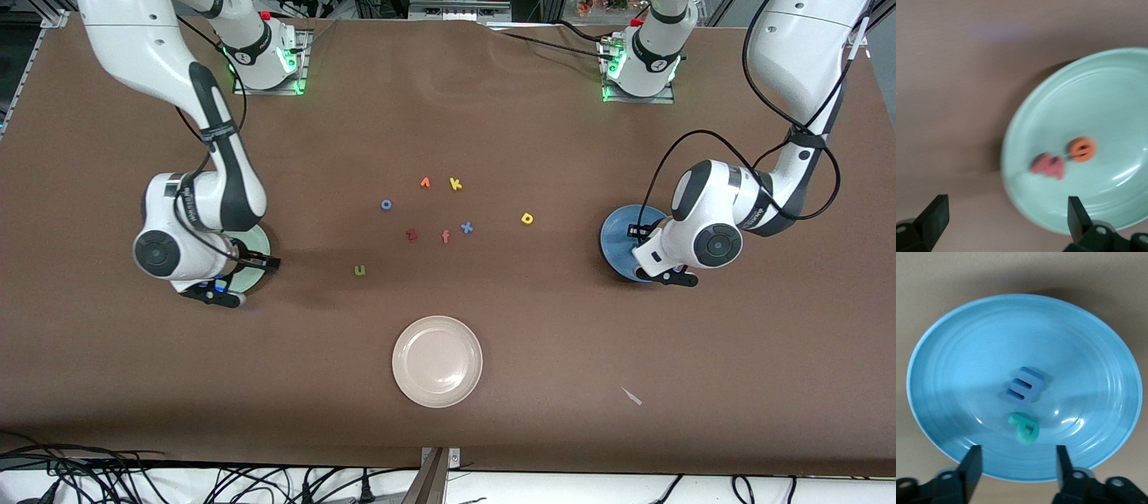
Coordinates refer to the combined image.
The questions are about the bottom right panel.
Prompt: Before I do anything, I need to know how wide the blue plate at x=965, y=351 is. In m, please. No need to be exact.
Response: 0.19 meters

Prompt: depth of the blue plate at x=965, y=351
In m, please. No need to be exact.
Response: 0.18 meters

